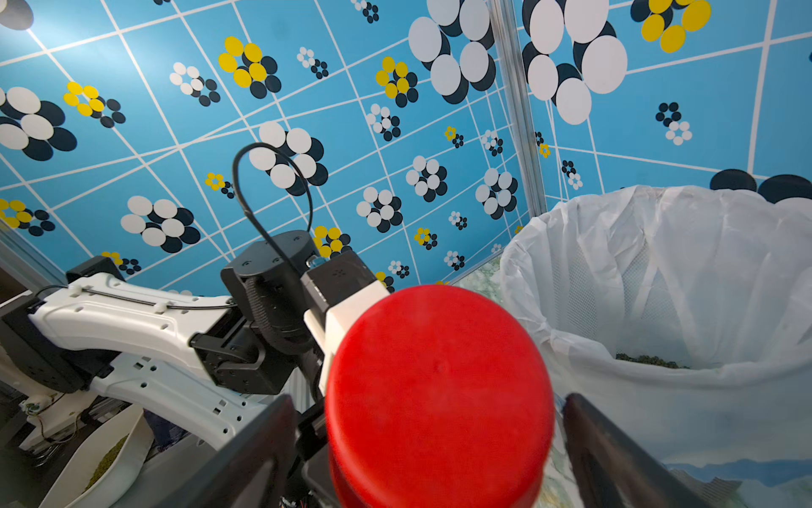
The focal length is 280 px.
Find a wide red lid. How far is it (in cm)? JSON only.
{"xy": [439, 396], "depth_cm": 7.3}
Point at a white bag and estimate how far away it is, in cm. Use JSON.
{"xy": [659, 286], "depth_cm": 34.7}
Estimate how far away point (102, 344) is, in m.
0.28
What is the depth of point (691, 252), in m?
0.30
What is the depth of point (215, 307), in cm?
27.6
